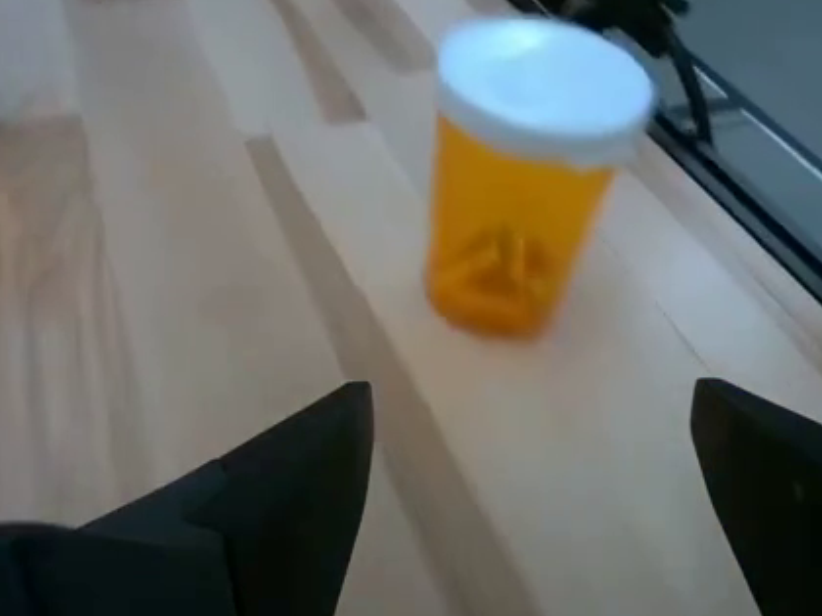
Is the white cap left or right of the gripper, and by how much? Use a full sentence. The lateral move that lines the hand up with the white cap is 4 mm to the right.
what depth is the white cap at
Use a full sentence. In this image, the depth of the white cap is roughly 141 mm.
